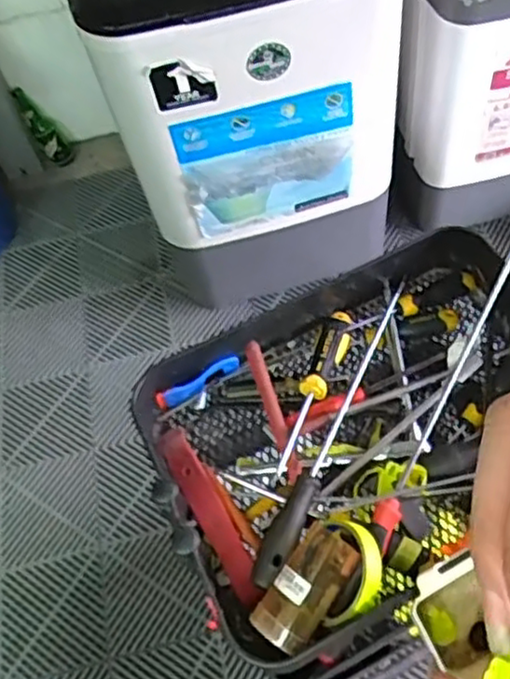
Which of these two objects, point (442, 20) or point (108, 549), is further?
point (108, 549)

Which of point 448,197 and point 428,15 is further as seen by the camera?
point 448,197

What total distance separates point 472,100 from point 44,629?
1.271m

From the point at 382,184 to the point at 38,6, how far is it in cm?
91.8

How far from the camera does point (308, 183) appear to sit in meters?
1.281

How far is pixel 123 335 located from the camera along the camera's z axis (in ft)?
5.437

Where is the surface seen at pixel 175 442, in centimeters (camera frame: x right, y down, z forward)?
(-7.9, 10.2, 72.5)

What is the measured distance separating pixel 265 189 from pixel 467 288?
556mm

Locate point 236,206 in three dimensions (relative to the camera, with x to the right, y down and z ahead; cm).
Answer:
(-3.5, -24.8, 128.5)

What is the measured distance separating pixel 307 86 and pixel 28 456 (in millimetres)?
968

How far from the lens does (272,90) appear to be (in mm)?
1062

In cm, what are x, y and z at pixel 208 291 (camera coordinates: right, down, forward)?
(-10.9, -11.4, 165.1)

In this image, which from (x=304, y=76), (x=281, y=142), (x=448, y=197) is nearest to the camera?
(x=304, y=76)

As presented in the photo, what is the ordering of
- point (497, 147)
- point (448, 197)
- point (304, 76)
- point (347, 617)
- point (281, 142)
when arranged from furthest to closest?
point (448, 197), point (497, 147), point (281, 142), point (304, 76), point (347, 617)

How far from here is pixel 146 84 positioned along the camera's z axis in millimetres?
1008

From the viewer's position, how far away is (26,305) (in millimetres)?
1701

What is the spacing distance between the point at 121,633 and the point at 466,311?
36.85 inches

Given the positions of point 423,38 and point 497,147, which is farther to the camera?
point 497,147

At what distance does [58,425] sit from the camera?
1562mm

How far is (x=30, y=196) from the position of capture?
6.301ft

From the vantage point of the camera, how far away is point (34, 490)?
4.913 ft

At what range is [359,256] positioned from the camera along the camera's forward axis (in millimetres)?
1582

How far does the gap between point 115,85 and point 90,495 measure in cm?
83.7
